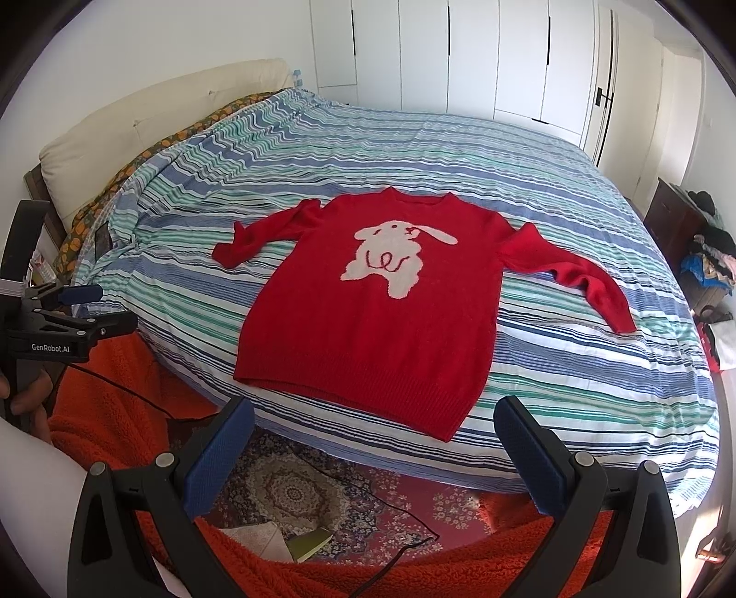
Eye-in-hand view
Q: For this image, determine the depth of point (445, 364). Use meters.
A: 0.311 meters
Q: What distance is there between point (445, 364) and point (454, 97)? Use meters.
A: 2.402 meters
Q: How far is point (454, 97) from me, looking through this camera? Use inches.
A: 68.6 inches
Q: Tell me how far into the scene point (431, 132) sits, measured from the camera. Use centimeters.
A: 102.8 centimeters
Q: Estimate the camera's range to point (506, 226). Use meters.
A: 0.497 meters
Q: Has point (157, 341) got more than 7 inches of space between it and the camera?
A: yes
